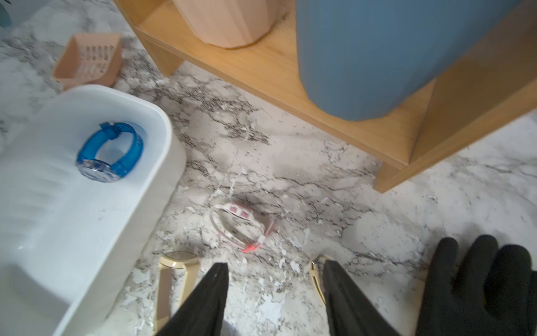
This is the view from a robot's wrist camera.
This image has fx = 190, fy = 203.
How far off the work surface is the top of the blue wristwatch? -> Approximately 3.9 centimetres
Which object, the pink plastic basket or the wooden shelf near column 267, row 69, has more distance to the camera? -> The pink plastic basket
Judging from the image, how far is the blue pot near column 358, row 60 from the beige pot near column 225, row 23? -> Approximately 13.1 centimetres
